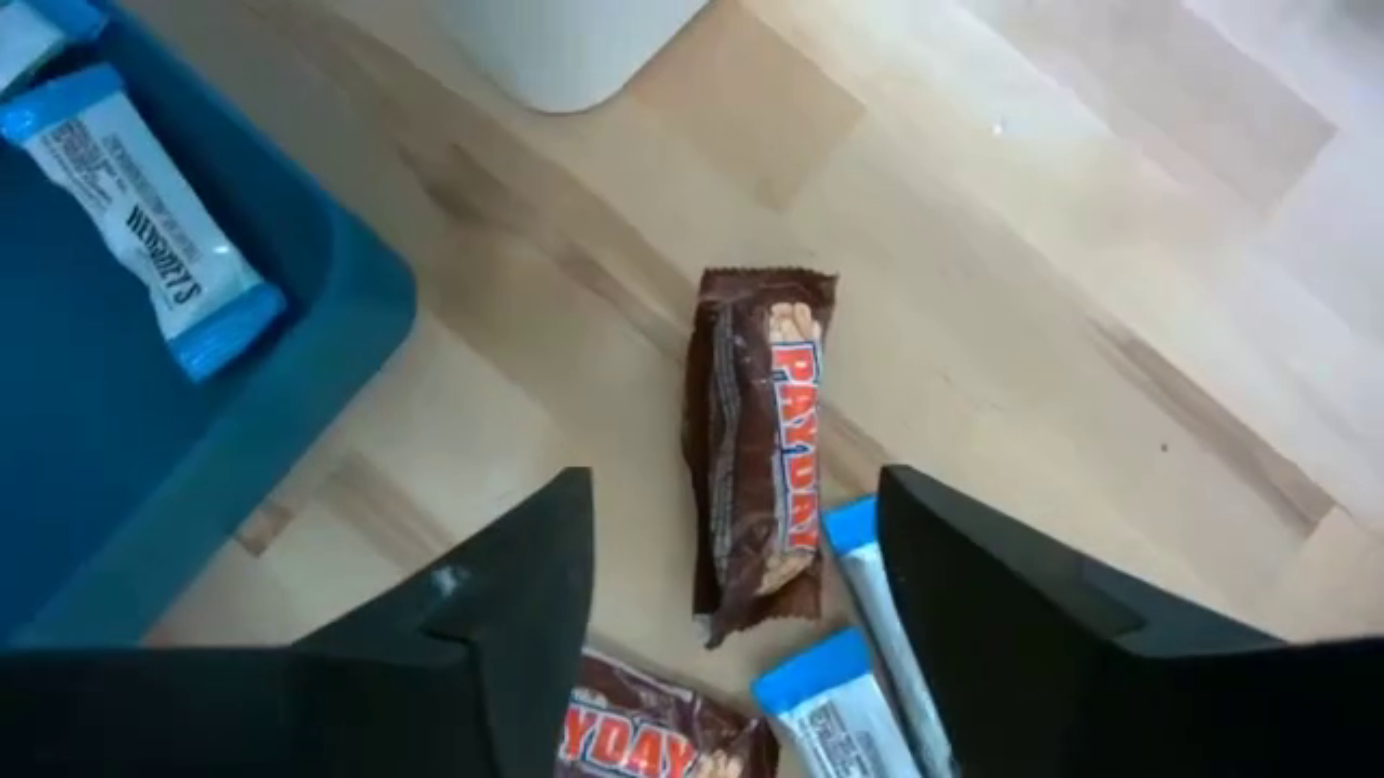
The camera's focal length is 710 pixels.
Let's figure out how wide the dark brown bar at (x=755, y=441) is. 36 mm
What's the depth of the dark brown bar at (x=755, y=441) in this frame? Depth: 183 mm.
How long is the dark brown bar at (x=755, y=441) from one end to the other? Probably 96 mm.
